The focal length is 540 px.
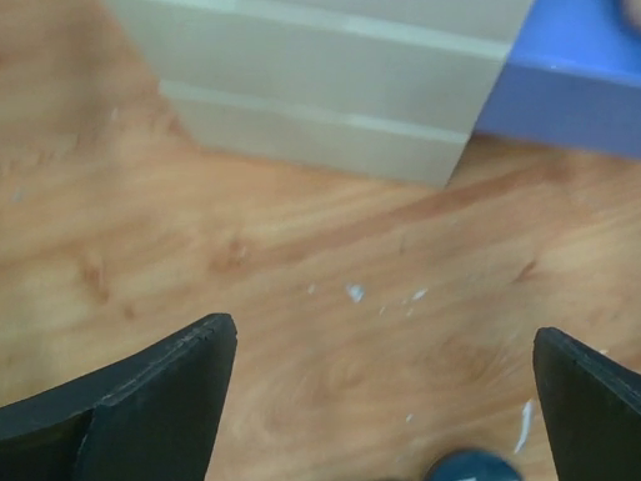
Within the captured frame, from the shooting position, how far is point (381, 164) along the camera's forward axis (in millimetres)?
342

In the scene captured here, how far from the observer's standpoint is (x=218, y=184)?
37.6cm

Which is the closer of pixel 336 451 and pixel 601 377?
pixel 601 377

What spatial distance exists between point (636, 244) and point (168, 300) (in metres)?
0.316

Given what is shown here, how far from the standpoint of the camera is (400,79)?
0.246 m

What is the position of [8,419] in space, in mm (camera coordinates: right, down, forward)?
(-44, 26, 81)

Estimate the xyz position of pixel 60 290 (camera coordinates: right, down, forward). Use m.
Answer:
(-0.164, 0.032, 0.363)

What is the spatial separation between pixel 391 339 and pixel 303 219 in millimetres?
99

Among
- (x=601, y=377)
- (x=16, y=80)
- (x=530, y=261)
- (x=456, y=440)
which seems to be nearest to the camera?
(x=601, y=377)

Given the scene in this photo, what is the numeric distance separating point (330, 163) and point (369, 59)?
127 mm

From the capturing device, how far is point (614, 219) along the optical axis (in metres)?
0.353

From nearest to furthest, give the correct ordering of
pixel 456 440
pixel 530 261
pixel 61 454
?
pixel 61 454
pixel 456 440
pixel 530 261

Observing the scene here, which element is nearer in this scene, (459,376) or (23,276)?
(459,376)

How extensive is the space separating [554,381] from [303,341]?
0.234m

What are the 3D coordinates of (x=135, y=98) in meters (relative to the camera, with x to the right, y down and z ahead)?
(-0.126, -0.098, 0.396)

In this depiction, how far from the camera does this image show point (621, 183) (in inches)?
14.14

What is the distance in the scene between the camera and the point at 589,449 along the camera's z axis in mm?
99

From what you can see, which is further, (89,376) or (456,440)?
(456,440)

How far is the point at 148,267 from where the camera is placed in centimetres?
36.4

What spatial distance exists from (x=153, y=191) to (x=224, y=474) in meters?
0.188

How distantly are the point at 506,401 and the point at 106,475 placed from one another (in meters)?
0.293

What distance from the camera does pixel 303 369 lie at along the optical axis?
1.118ft

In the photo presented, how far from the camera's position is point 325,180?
372mm
